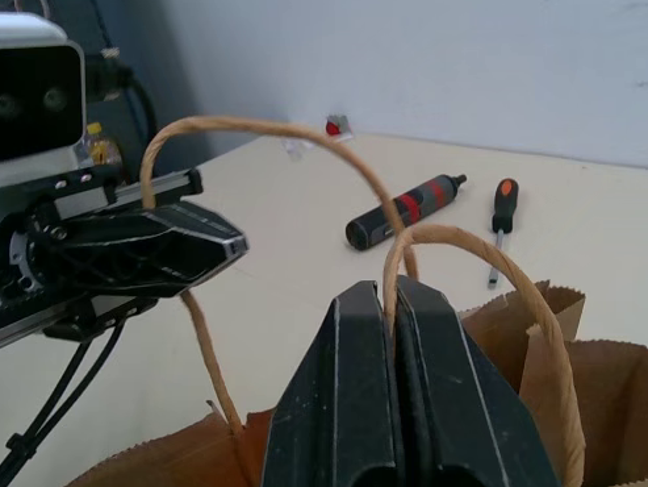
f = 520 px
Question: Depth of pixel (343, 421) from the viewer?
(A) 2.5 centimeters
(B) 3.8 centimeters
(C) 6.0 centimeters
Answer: C

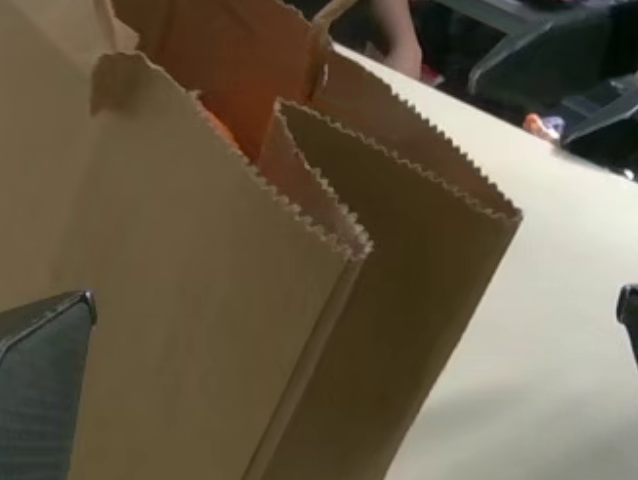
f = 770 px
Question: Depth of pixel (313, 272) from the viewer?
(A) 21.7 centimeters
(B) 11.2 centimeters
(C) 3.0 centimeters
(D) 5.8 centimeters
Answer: B

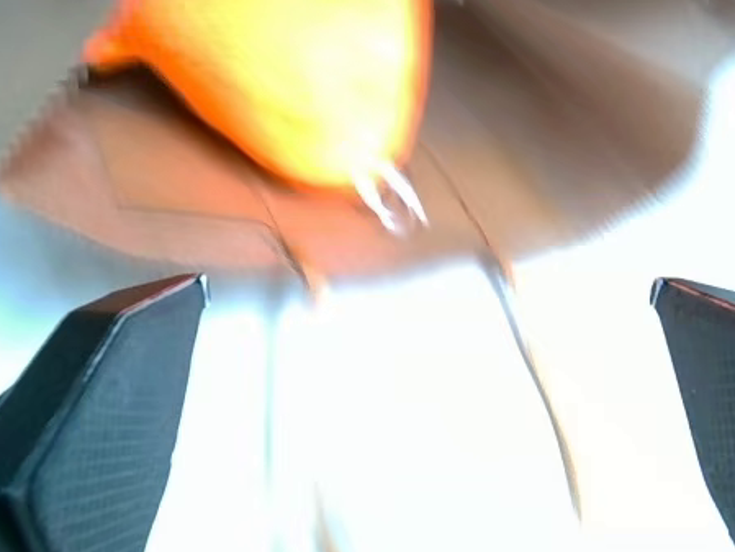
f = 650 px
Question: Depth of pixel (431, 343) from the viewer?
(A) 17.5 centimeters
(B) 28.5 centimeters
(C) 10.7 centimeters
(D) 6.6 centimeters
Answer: A

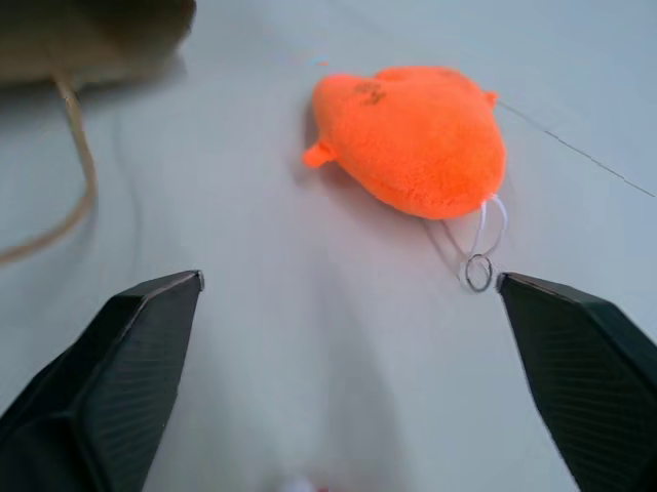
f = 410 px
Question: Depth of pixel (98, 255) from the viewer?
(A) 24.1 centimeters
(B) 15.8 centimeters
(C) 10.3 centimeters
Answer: B

